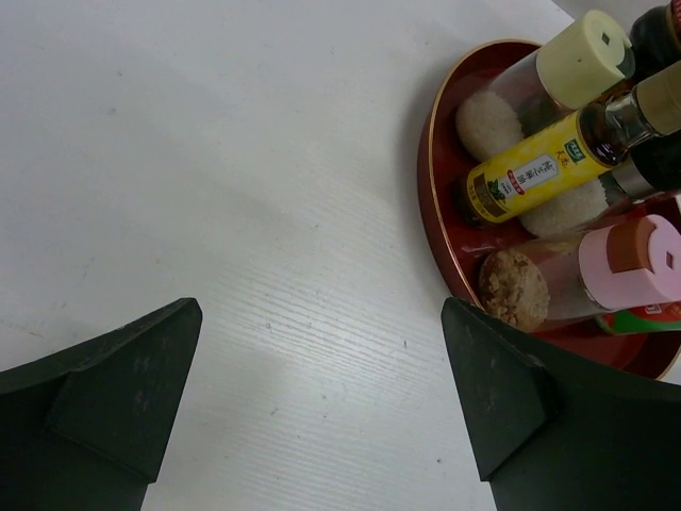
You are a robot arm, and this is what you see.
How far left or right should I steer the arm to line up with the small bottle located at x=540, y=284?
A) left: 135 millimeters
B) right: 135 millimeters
B
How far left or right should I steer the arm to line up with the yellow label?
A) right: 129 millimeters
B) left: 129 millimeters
A
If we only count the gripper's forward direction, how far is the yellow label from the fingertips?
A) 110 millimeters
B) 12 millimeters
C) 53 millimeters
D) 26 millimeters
A
